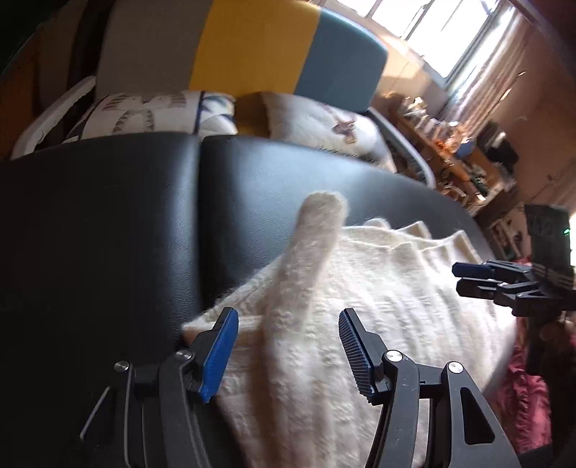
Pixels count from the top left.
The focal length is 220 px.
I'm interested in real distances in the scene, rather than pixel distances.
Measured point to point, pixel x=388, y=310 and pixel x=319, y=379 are 99 millimeters apart.
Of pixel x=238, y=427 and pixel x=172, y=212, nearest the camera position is pixel x=238, y=427.
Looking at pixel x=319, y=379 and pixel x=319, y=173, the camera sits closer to pixel x=319, y=379.
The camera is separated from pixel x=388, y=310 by 191 millimeters.
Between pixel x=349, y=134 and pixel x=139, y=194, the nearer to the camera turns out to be pixel x=139, y=194.
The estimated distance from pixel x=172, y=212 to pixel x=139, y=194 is 48 millimeters.
